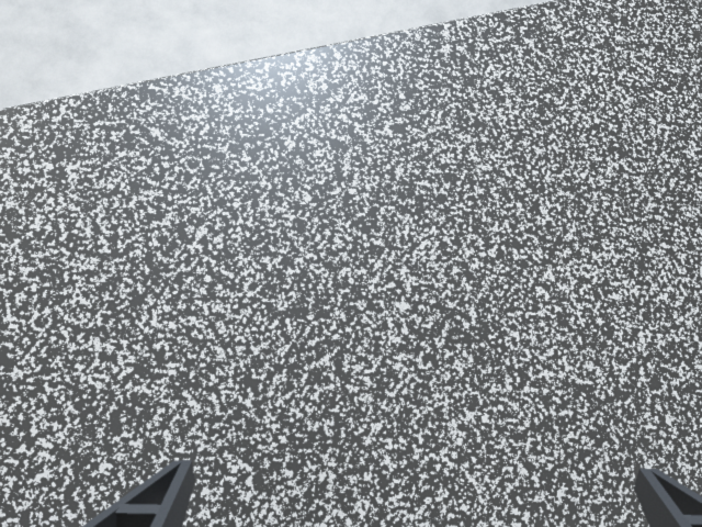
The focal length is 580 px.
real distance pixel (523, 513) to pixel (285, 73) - 155 millimeters.
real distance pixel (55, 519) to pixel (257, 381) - 60 millimeters.
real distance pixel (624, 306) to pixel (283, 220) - 114 millimeters.
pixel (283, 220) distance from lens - 180 millimeters.
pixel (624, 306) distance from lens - 190 millimeters.
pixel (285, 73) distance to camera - 195 millimeters.
